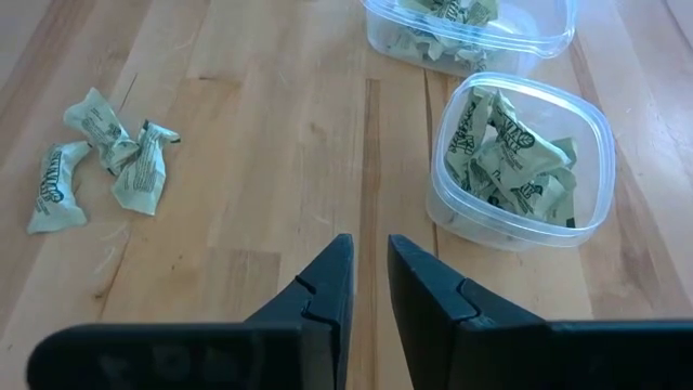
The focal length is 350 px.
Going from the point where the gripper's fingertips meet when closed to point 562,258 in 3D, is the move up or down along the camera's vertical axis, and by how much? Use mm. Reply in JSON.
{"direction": "down", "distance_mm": 20}

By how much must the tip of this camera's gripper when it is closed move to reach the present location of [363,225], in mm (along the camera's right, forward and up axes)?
(0, 101, -1)

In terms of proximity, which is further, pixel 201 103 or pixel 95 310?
pixel 201 103

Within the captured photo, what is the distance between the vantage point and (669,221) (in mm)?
220

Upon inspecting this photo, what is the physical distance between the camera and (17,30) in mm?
263

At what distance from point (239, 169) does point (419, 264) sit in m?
0.16

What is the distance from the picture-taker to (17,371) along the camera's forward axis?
168 millimetres

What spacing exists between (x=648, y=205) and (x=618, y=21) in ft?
0.58

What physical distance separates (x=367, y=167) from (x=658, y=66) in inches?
10.07

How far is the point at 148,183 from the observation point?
0.21 m

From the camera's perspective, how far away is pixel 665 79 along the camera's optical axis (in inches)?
10.75

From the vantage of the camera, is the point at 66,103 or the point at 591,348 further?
the point at 66,103

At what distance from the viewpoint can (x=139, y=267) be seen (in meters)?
0.19

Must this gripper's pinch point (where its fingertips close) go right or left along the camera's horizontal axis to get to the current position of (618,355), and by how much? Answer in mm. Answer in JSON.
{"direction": "right", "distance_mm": 18}

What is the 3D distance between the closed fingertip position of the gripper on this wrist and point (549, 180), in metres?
0.11

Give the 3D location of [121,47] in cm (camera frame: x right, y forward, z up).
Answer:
(-16.7, 26.2, 10.9)

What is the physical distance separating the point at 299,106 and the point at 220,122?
2.13 inches

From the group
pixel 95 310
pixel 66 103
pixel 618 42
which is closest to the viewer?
pixel 95 310

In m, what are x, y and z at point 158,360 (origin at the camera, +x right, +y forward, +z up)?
(-0.019, 0.035, -0.017)

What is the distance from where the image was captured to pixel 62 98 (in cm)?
23.9

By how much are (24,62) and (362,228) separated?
268 mm

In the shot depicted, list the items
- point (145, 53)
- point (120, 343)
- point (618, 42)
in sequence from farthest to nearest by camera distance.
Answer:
point (618, 42) > point (145, 53) > point (120, 343)

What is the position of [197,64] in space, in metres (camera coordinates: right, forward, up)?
(-0.108, 0.257, 0.094)

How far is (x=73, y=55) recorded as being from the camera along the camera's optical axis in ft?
0.84

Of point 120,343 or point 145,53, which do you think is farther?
point 145,53

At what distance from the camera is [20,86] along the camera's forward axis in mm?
241

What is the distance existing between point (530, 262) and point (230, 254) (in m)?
0.17
